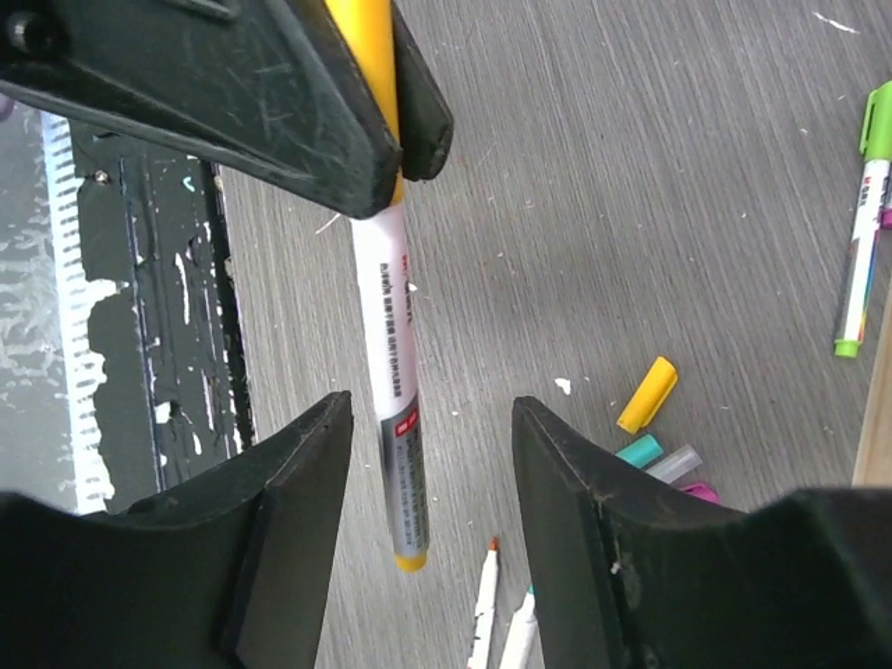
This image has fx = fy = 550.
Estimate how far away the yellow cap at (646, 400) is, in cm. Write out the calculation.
Physical size ~ 4.1 cm
Edge pixels: (627, 431), (670, 364)
Size in pixels = sqrt((670 - 627)**2 + (431 - 364)**2) = 80 px
Distance = focal length * physical size / size in pixels = 550 * 4.1 / 80 = 28.2 cm
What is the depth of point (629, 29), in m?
0.32
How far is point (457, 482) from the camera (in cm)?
30.9
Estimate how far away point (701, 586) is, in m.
0.05
